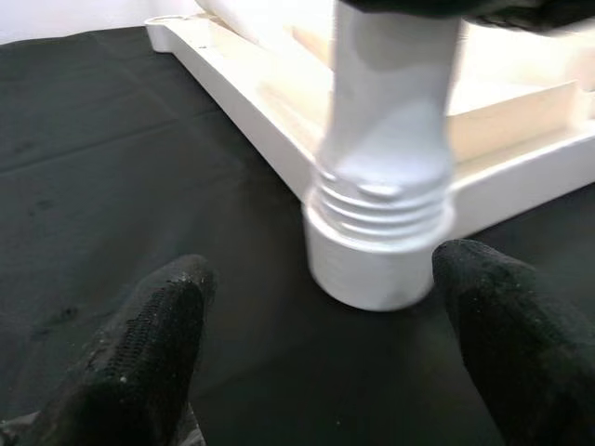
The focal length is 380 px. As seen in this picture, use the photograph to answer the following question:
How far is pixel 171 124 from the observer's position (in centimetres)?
32.7

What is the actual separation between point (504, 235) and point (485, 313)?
143 millimetres

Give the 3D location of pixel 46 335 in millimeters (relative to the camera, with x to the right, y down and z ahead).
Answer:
(-108, 51, 165)

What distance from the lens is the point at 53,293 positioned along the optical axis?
0.185 meters

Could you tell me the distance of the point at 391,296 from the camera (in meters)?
0.157

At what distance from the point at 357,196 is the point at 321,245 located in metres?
0.030

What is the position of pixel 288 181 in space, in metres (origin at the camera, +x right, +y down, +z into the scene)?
(-0.004, -0.024, 0.232)

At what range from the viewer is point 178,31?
426 millimetres

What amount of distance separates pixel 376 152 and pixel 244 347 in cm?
9.3

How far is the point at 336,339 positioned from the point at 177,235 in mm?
110

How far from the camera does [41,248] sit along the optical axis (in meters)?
0.212

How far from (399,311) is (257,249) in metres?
0.079

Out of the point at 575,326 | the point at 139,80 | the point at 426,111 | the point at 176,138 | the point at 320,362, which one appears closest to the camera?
the point at 575,326

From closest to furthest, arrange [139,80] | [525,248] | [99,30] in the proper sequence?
[525,248] → [139,80] → [99,30]

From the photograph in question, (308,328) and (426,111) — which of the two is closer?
(426,111)

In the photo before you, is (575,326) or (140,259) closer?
(575,326)

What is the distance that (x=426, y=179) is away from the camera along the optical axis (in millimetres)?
128

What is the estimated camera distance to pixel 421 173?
127 mm

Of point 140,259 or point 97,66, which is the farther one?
point 97,66

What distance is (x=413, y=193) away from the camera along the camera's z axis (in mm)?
129

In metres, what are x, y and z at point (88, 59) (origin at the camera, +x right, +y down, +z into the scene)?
(-0.259, -0.204, 0.477)

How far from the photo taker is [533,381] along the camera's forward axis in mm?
62

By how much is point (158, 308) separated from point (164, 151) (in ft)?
0.790
